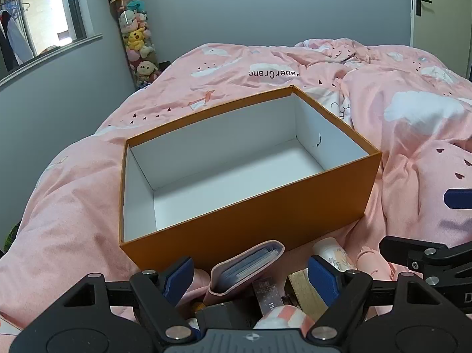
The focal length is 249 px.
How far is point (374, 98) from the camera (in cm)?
43.5
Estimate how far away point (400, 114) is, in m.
0.338
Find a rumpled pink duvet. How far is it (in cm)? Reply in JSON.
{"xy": [434, 129], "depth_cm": 30.8}
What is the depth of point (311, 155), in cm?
43.3
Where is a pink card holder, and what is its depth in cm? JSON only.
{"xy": [248, 268], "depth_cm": 21.9}
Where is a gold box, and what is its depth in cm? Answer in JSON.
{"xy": [306, 292], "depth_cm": 23.1}
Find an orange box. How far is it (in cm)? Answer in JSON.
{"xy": [251, 219], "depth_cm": 24.4}
